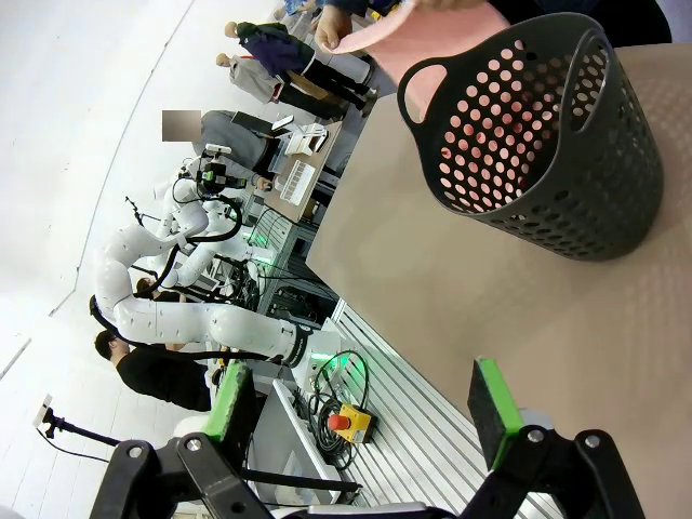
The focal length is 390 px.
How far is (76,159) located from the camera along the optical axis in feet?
10.09

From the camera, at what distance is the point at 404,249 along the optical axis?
0.78 meters

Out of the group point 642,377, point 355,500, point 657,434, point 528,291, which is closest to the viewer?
point 657,434

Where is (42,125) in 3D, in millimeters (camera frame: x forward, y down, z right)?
(2813, -1384, -3000)

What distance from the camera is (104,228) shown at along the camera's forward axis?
11.092 ft

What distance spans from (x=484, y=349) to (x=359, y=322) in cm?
62.0

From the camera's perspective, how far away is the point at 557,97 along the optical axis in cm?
41.3

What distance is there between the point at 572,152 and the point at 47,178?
4251 millimetres

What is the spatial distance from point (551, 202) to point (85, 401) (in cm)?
311.1

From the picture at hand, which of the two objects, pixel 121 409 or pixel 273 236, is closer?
pixel 273 236

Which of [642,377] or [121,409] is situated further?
[121,409]

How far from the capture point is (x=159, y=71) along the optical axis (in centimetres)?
317.7

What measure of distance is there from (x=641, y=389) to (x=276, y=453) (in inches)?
44.11

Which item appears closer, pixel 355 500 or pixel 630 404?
pixel 630 404

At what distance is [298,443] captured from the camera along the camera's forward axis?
1067mm

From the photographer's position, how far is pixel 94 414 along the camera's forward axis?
2.25 metres

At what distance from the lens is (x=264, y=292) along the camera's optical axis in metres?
2.05

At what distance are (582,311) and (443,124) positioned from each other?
0.28m

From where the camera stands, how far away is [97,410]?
2312 mm

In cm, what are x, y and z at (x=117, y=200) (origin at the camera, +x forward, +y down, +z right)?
(336.3, -65.3, -227.8)

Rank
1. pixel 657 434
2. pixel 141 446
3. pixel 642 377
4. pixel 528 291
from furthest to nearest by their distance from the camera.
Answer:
pixel 528 291 > pixel 642 377 > pixel 657 434 > pixel 141 446

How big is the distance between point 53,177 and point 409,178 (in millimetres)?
3805

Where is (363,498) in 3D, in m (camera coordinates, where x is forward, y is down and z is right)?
(0.813, 0.552, 0.039)
